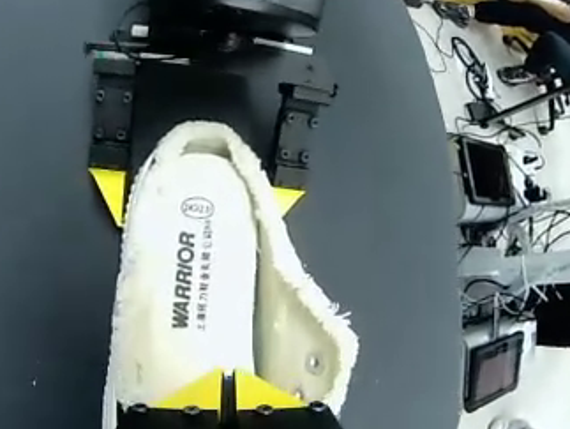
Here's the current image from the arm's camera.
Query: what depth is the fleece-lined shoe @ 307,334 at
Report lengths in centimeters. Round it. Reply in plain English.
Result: The depth of the fleece-lined shoe @ 307,334 is 15 centimeters.
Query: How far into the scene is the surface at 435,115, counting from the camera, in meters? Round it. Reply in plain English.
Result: From the lens, the surface at 435,115 is about 0.33 meters away.
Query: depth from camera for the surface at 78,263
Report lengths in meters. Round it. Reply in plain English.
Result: The surface at 78,263 lies at roughly 0.19 meters from the camera.
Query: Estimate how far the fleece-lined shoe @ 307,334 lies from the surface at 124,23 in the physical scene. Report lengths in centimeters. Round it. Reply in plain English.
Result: As the crow flies, the surface at 124,23 to the fleece-lined shoe @ 307,334 is 24 centimeters.
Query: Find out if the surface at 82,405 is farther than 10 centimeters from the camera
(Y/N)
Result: Y
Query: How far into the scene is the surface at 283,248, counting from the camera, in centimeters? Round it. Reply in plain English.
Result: The z-distance from the camera to the surface at 283,248 is 18 centimeters.
